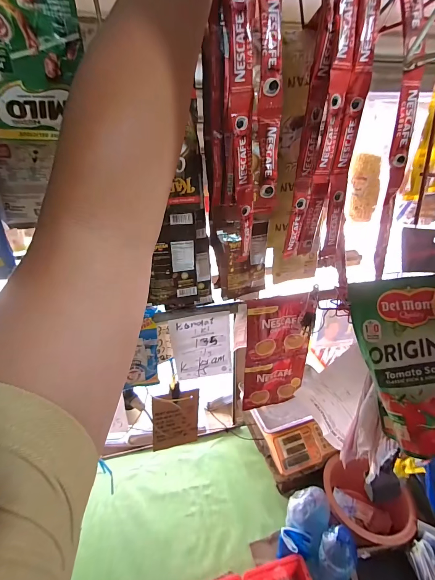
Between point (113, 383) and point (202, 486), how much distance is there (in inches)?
45.48

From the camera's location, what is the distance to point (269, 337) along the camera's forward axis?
526 mm

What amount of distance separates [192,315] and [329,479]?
81.1 cm

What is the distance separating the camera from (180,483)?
1095 millimetres

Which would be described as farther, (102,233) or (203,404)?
(203,404)

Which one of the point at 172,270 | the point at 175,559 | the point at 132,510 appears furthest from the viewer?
the point at 132,510

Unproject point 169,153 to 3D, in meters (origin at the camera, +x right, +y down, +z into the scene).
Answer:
(-0.031, -0.088, 0.181)

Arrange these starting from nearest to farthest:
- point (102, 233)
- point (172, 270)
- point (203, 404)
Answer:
point (102, 233) → point (172, 270) → point (203, 404)

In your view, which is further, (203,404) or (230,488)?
(203,404)

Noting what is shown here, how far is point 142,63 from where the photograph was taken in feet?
0.534

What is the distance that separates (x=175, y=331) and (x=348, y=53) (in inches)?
16.47

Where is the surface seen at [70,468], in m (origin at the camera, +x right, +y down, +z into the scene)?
(-0.068, 0.082, 0.129)

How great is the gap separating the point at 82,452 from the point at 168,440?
83.3 centimetres

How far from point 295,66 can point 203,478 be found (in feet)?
4.191

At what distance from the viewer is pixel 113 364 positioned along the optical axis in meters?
0.152

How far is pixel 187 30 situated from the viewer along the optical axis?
18.7cm

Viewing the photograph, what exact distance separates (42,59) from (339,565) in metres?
1.097

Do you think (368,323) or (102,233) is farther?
(368,323)

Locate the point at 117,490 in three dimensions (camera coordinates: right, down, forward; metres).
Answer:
(-0.379, 0.757, 1.060)

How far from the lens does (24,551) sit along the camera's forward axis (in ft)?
0.366

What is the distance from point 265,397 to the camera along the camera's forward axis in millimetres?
602

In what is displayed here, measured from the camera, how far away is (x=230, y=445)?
120.3 cm

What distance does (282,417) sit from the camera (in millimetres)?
1077
